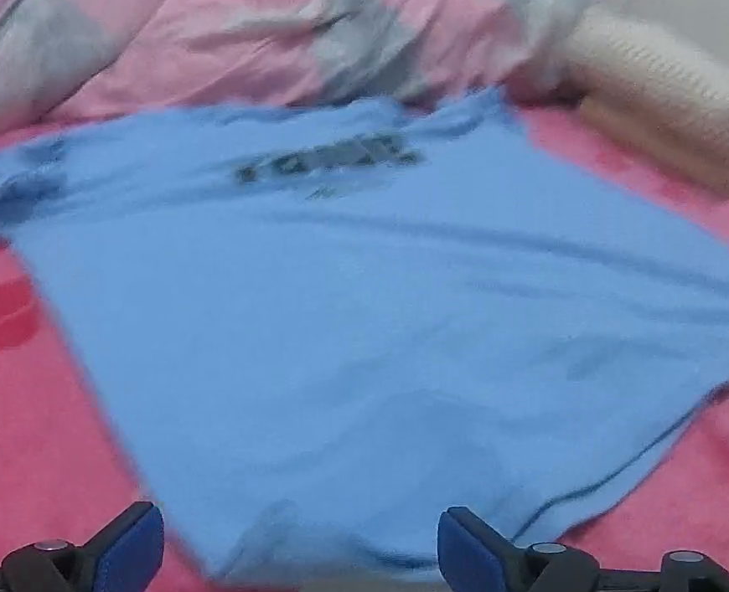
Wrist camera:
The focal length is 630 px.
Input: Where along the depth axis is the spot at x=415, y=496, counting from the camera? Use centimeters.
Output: About 21.9 centimeters
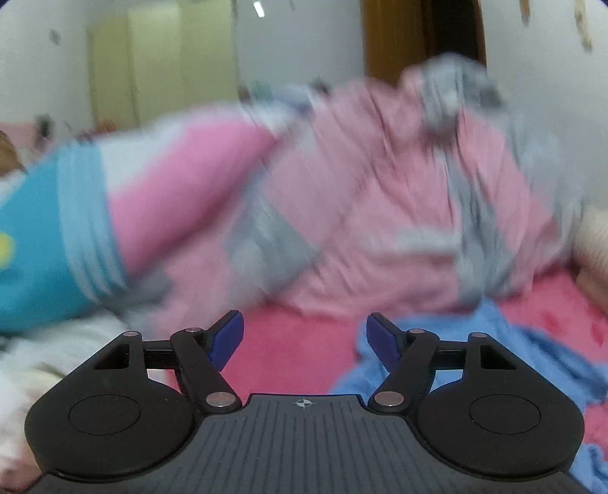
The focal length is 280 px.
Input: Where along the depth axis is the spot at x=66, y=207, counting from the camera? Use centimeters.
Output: About 30.5 centimeters
